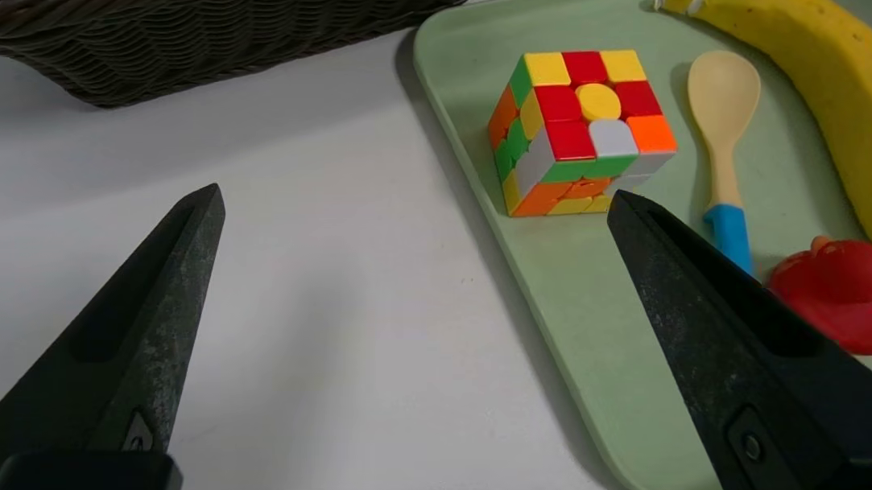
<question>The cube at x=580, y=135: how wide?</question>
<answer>approximately 8.0cm</answer>
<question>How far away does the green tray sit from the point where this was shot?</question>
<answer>approximately 31.9cm</answer>
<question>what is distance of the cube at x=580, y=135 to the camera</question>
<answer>approximately 21.0cm</answer>
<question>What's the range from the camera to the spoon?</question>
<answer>approximately 29.1cm</answer>
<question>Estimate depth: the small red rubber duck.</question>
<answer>approximately 22.1cm</answer>
